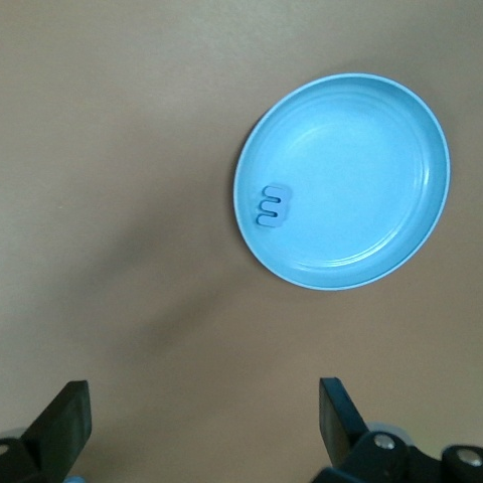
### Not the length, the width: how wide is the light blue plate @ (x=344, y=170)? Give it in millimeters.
Approx. 197 millimetres

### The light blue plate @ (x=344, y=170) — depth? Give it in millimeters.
Approx. 365 millimetres

